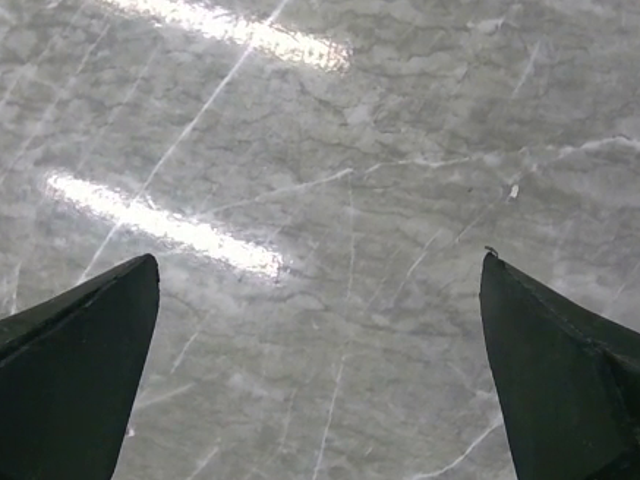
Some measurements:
(1) What's the z-distance of the spot at pixel (201, 464) from the camera in mm?
Solution: The depth is 349 millimeters.
(2) What's the z-distance of the spot at pixel (220, 32) from the camera in mm?
Solution: The depth is 306 millimeters.
(3) What's the z-distance of the spot at pixel (308, 94) from the camera in mm?
Solution: The depth is 300 millimeters.
(4) What's the z-distance of the spot at pixel (119, 369) from the camera in mm?
Solution: The depth is 127 millimeters.
(5) What's the z-distance of the spot at pixel (457, 9) from the camera in mm?
Solution: The depth is 277 millimeters.
(6) What's the z-distance of the spot at pixel (494, 230) from the camera in mm?
Solution: The depth is 290 millimeters.
